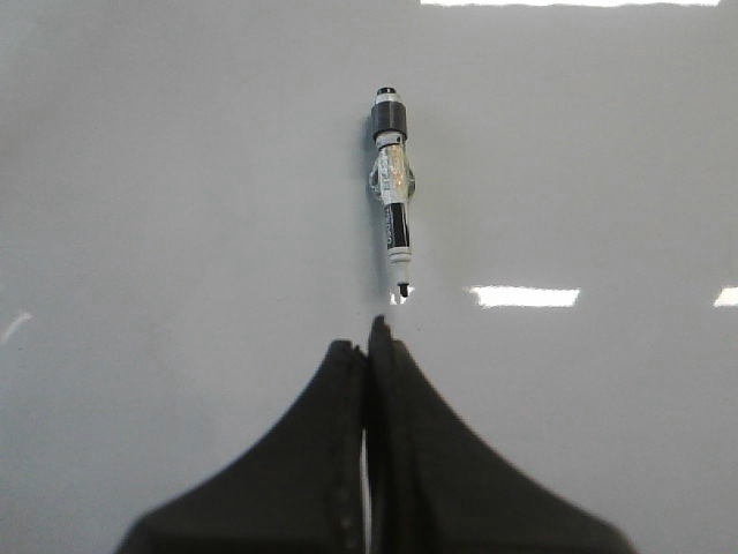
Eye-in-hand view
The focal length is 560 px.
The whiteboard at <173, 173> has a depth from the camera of 38 centimeters.
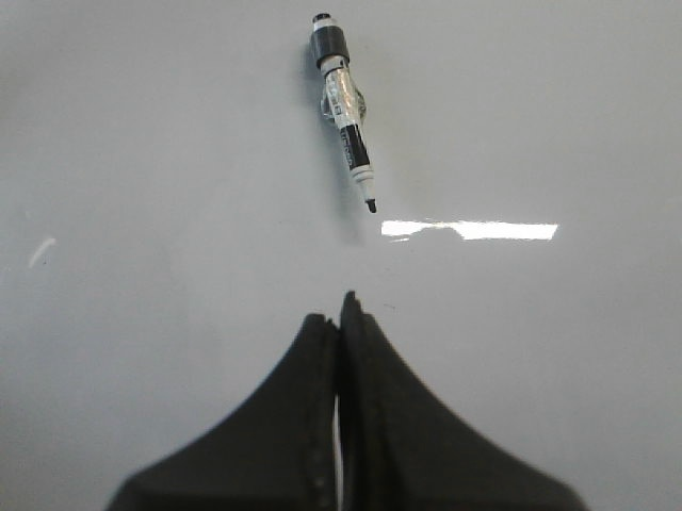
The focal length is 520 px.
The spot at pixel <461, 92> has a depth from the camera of 37 centimeters.
